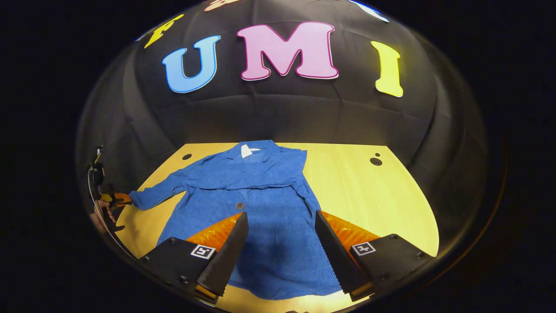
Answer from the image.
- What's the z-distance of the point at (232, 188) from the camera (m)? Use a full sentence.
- Seen from the camera, the point at (232, 188) lies at a depth of 0.370 m.
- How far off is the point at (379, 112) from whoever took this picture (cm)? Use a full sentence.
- From the viewpoint of this photo, the point at (379, 112) is 44.9 cm away.
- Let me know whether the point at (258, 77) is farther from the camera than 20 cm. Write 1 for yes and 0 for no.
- 1
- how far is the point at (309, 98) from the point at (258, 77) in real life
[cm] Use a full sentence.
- The 3D distance between the point at (258, 77) and the point at (309, 98) comes to 21.0 cm.
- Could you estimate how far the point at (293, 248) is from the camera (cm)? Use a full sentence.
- From where the picture was taken, the point at (293, 248) is about 21.8 cm away.
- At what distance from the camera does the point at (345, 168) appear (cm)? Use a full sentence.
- The point at (345, 168) sits 44.2 cm from the camera.
